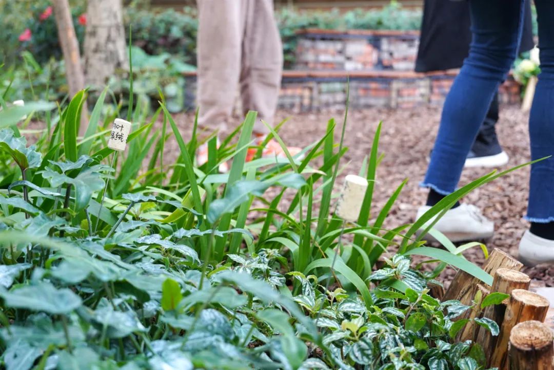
Depth-wise, the black sneaker at (486, 149) or the brick planter wall at (365, 90): which comes first? Answer in a sentence. Answer: Of the brick planter wall at (365, 90) and the black sneaker at (486, 149), the one nearer the lens is the black sneaker.
Can you measure the blank wooden marker at (352, 198) to the cut log at (499, 310)? Answer in a sentence. Answer: Measured point to point, the blank wooden marker at (352, 198) and the cut log at (499, 310) are 34 cm apart.
How far away from the viewer does the blank wooden marker at (352, 198) sit? Answer in a sentence. Answer: The distance between the camera and the blank wooden marker at (352, 198) comes out to 122 cm.
